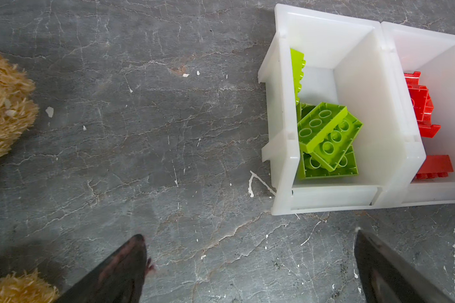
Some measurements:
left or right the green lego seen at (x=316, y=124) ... right
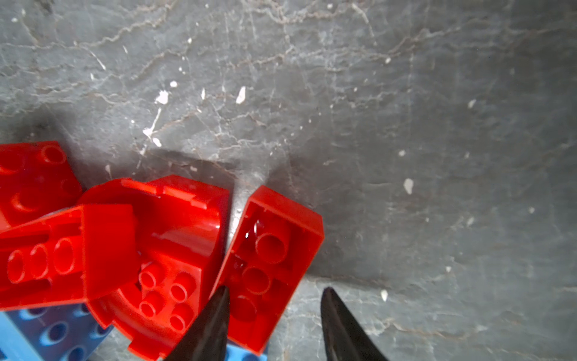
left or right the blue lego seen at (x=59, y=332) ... left
